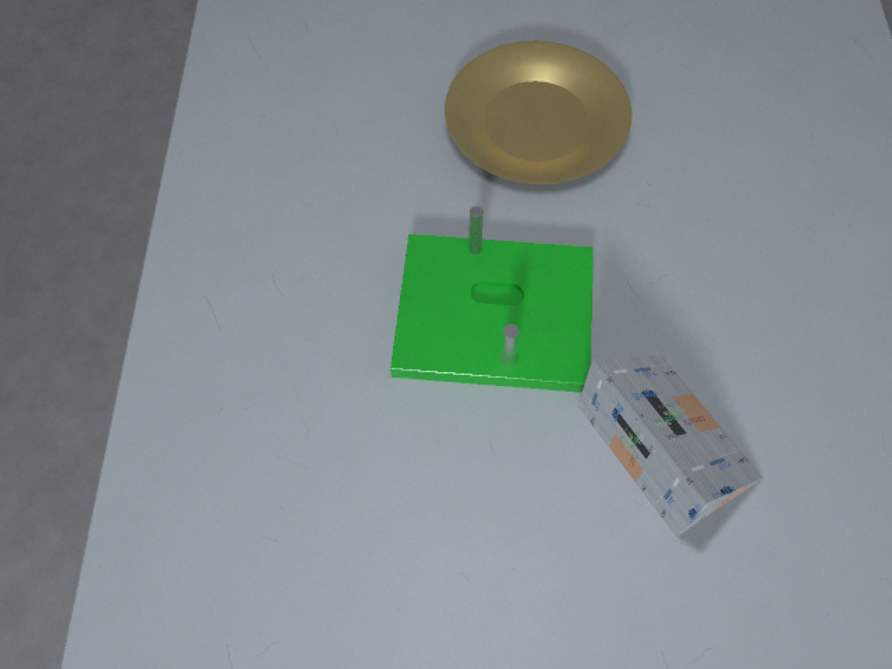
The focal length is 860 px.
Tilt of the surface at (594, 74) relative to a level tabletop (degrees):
23
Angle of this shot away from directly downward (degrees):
27
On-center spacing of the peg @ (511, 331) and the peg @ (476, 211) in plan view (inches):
4.1
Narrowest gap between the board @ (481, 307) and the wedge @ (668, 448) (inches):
0.2
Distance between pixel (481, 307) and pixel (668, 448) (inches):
7.8
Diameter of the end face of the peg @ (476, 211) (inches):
0.4
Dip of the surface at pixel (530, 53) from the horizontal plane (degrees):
23
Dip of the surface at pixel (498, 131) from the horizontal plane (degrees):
0
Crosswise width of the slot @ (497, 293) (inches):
0.8
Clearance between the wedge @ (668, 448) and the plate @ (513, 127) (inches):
6.8
